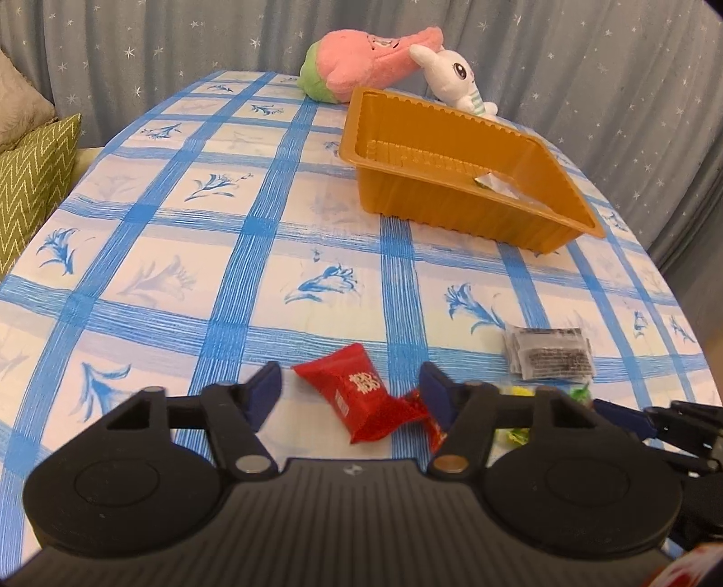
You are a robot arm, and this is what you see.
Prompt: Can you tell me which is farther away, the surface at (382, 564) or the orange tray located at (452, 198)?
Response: the orange tray located at (452, 198)

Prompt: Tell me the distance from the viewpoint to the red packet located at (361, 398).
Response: around 15.5 centimeters

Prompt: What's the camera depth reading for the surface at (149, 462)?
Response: around 5.3 centimeters

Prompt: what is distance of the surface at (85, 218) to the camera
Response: around 23.4 centimeters

